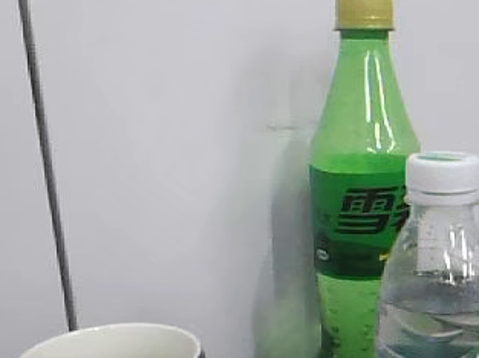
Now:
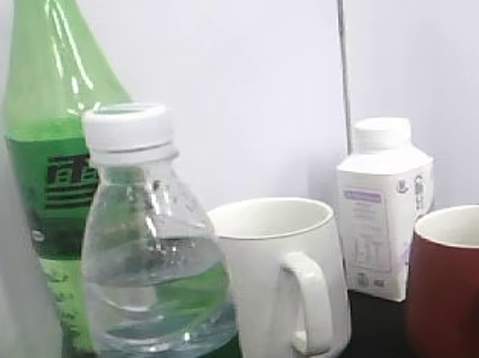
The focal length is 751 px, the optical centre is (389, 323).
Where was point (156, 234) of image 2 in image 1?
[450, 269]
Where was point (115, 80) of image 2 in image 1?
[410, 126]
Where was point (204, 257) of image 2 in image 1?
out of view
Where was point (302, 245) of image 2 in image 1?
out of view
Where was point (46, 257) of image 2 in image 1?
[325, 274]
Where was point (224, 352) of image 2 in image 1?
out of view
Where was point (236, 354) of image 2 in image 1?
out of view
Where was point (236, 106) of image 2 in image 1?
out of view
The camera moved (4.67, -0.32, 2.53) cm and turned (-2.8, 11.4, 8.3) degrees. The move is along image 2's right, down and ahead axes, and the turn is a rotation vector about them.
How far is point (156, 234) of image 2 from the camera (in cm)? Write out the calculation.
Same point in image 1: (450, 269)
Lens distortion: small
Without the rotation = (450, 269) rotated by (2.8, -11.4, -8.3) degrees = (289, 234)
Shift in x = 289 - 156 = 133 px
Pixels from centre = 289 - 389 = -100 px
Depth = (focal length × move right - pixels from centre × move ahead) / shift = (751 × 4.67 - (-100) × 2.53) / 133 = (3507.17 - (-253)) / 133 = 3760.17 / 133 = 28.3 cm
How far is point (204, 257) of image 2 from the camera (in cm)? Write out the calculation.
Same point in image 1: out of view, so can't triangulate
Depth by eye ≈ 29.1 cm
